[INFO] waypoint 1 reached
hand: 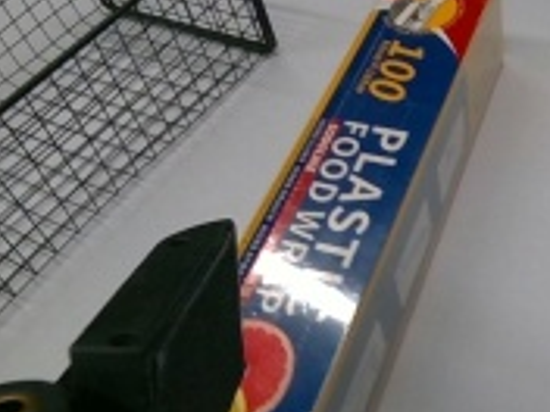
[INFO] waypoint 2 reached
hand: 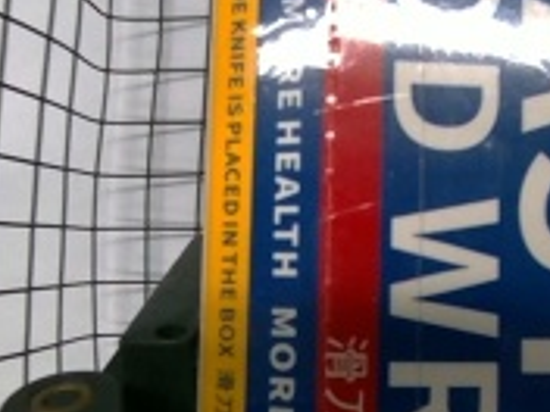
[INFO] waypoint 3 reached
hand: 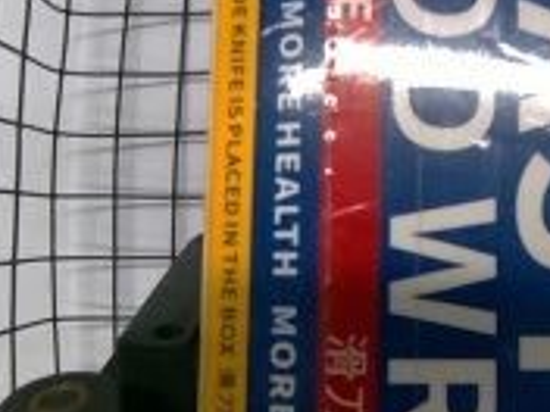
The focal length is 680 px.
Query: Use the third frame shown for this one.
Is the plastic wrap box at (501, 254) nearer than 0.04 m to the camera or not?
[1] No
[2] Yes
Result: 1
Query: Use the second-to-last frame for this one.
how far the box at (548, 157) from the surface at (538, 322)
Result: 0.013 m
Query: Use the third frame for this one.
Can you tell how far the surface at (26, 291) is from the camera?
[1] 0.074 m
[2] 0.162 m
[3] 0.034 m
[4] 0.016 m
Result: 2
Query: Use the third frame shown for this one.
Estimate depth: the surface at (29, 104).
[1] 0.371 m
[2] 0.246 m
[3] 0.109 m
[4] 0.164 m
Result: 4
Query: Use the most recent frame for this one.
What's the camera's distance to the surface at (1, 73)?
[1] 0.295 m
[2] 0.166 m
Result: 2
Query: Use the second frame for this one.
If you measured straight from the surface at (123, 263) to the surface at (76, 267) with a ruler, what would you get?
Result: 0.014 m
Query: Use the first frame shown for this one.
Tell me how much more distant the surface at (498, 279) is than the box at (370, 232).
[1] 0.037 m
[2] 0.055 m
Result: 1
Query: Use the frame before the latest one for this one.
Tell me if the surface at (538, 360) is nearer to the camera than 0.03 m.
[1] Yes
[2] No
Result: 2
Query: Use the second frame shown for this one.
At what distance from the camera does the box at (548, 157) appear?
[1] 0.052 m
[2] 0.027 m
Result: 1
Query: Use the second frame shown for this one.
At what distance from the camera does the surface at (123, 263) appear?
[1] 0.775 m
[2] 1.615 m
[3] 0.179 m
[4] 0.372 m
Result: 3
